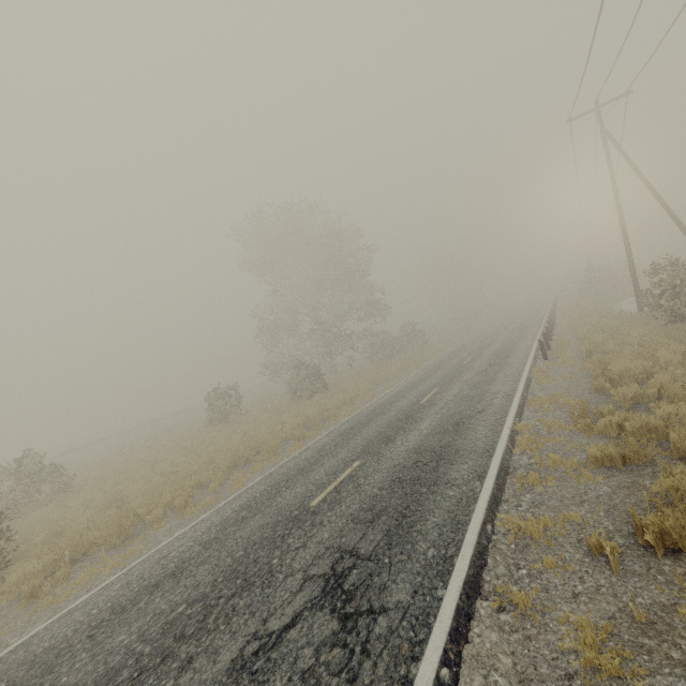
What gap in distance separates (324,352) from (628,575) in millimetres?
28738

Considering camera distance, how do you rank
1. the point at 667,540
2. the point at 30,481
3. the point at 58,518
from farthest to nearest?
the point at 30,481
the point at 58,518
the point at 667,540

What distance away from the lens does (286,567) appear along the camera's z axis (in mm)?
5746

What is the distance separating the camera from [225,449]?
1681 centimetres

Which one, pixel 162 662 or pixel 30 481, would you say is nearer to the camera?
pixel 162 662

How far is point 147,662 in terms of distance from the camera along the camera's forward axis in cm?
457

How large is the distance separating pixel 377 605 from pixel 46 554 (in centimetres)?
1036

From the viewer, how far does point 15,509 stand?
1734 centimetres

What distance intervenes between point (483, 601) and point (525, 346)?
18.4 meters

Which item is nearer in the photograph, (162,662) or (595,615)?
(595,615)

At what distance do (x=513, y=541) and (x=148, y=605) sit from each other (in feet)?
20.1

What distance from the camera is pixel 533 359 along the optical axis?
1642 centimetres

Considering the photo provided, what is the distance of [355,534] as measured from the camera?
6.14 metres

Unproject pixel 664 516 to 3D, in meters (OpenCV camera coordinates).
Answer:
(3.97, 2.14, 4.24)

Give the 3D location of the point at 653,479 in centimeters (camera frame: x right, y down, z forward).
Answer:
(508, 224, 562)

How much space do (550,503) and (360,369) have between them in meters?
29.6

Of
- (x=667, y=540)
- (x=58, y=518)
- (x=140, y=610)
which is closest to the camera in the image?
(x=667, y=540)

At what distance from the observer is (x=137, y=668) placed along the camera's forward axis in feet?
14.8

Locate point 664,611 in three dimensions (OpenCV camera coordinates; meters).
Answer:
(3.33, 2.78, 3.55)

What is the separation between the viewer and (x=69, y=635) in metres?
5.79

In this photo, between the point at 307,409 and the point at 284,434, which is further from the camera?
the point at 307,409
